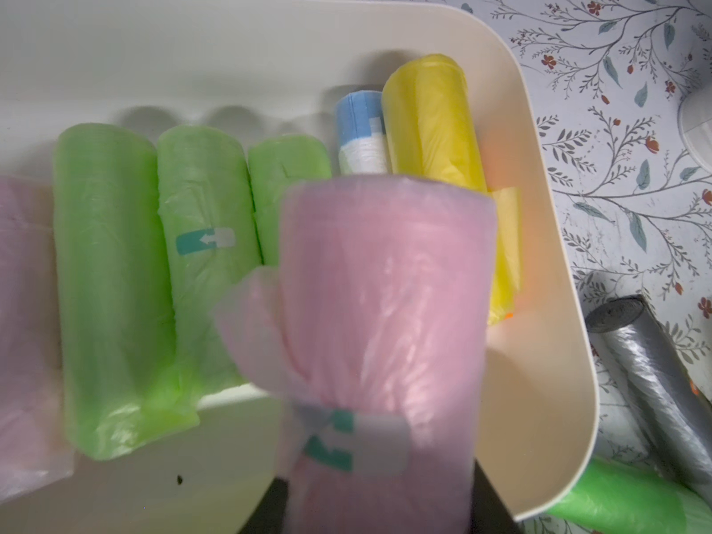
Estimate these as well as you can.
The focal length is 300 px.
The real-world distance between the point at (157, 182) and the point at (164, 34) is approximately 7.3 cm.
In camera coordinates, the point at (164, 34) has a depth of 16.7 cm.
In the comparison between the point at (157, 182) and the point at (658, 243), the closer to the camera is the point at (157, 182).
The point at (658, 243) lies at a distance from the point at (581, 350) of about 20.1 cm.
